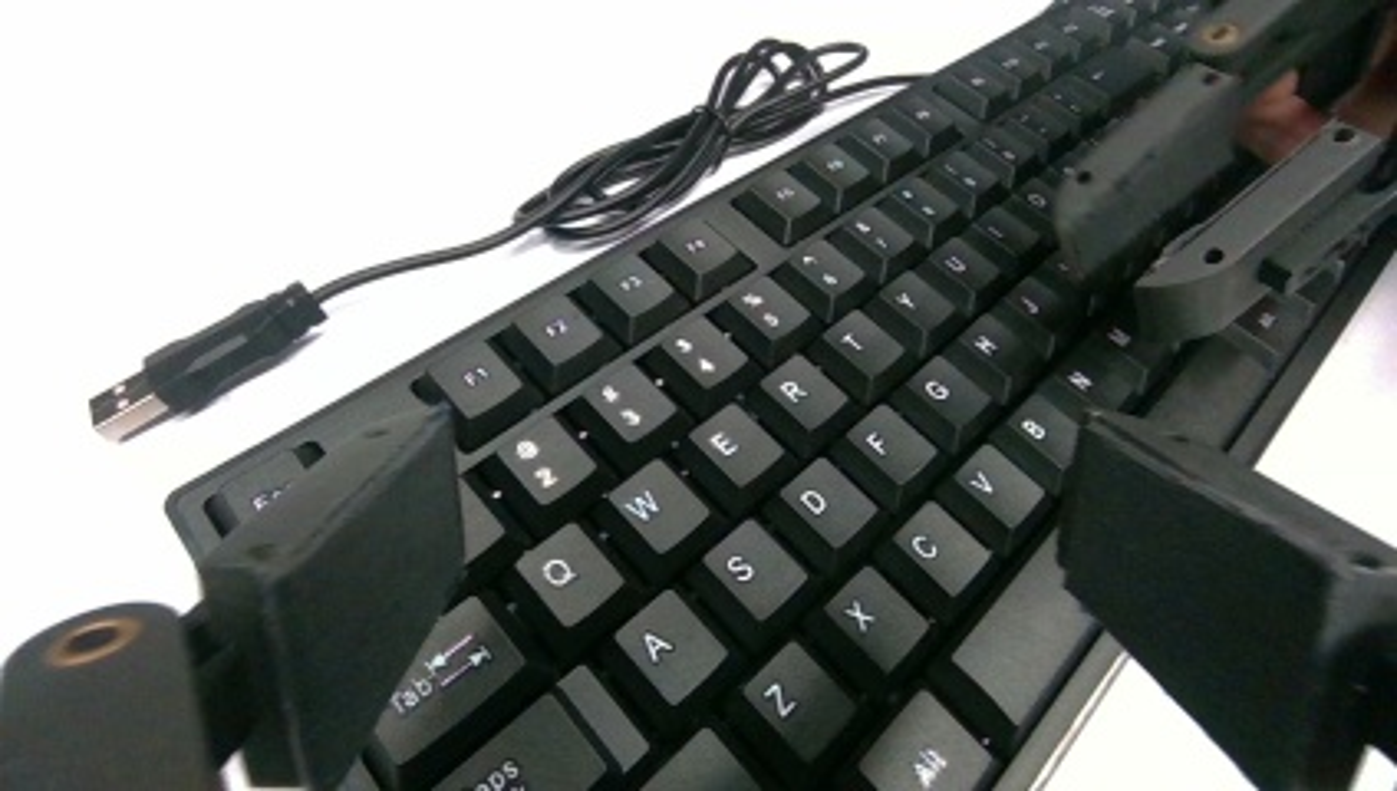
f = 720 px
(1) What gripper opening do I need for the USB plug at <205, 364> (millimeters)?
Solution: 13 mm
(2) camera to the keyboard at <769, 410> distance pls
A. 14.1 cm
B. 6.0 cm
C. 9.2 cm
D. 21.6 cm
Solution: A.
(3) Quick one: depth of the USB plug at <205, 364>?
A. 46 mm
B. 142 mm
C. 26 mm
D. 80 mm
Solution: B.
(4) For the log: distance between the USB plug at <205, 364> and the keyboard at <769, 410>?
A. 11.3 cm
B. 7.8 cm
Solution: A.
